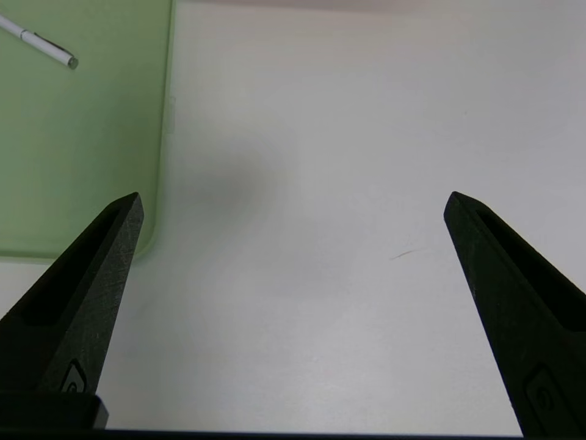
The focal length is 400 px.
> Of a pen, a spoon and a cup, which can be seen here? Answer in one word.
Pen
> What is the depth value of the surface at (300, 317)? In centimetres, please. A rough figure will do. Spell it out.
Thirty-two centimetres
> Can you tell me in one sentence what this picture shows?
A white pen lies in a green tray on a pale tabletop, with two dark gripper fingers reaching in from the sides.
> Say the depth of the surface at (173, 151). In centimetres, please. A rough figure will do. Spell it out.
Thirty-two centimetres
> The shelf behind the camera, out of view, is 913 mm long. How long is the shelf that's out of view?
The shelf is 913 mm long.
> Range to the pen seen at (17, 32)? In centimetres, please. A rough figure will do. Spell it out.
Thirty-one centimetres
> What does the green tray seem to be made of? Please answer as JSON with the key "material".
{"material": "plastic"}
